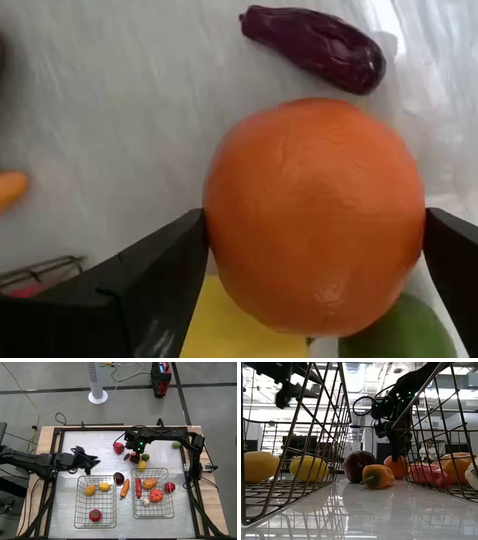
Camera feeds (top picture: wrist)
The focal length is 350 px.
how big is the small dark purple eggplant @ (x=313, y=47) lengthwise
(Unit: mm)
Roughly 56 mm at its longest.
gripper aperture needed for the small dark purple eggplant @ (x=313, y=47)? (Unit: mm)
20 mm, roughly.
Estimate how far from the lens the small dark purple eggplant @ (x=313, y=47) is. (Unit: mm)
The camera is 120 mm from the small dark purple eggplant @ (x=313, y=47).
